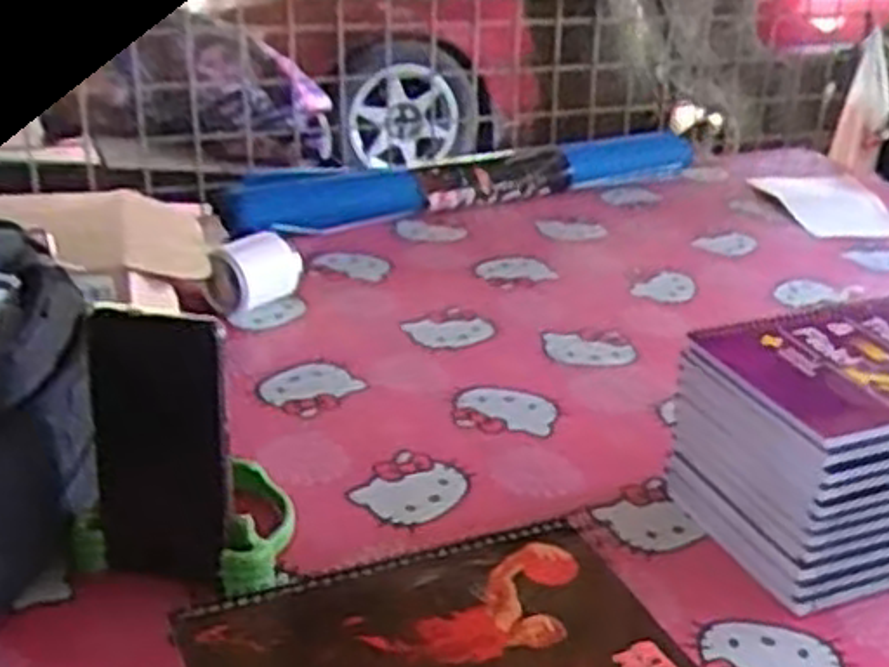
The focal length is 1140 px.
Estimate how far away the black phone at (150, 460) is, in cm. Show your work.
Edge pixels: (151, 312), (167, 576)
Physical size across the view ≈ 15.2 cm
Size in pixels = √((167 - 151)² + (576 - 312)²) = 264 px
Depth = focal length × physical size / size in pixels = 1140 × 15.2 / 264 = 65.6 cm
